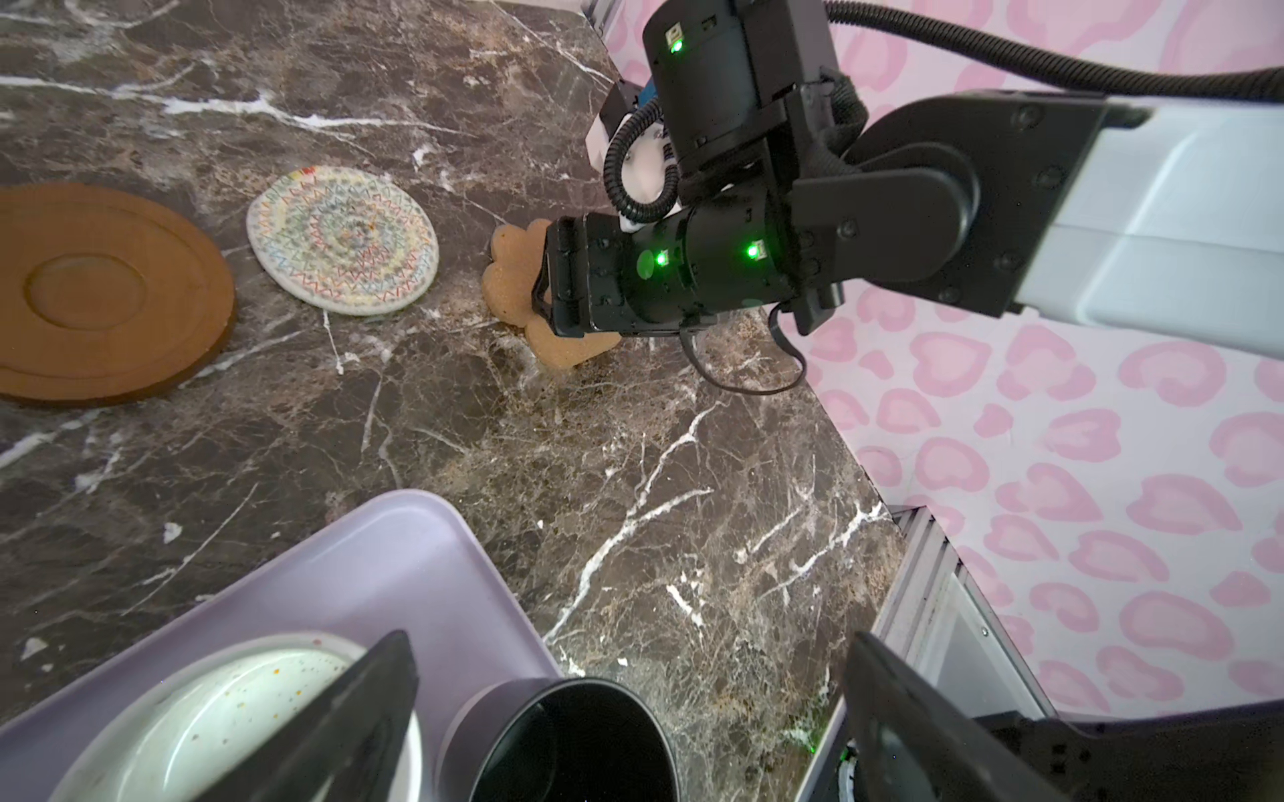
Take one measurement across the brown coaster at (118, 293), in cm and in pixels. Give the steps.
Physical size: about 10.8 cm
Opposite edges: (117, 191), (117, 401)
Size in pixels = 401 - 191 = 210 px
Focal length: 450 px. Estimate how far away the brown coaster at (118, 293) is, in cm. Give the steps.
Distance = focal length * physical size / size in pixels = 450 * 10.8 / 210 = 23.1 cm
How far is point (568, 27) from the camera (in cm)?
51.6
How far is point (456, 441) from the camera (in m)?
0.29
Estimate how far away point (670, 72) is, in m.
0.19
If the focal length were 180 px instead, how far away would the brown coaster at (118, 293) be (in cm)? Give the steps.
Distance = focal length * physical size / size in pixels = 180 * 10.8 / 210 = 9.3 cm
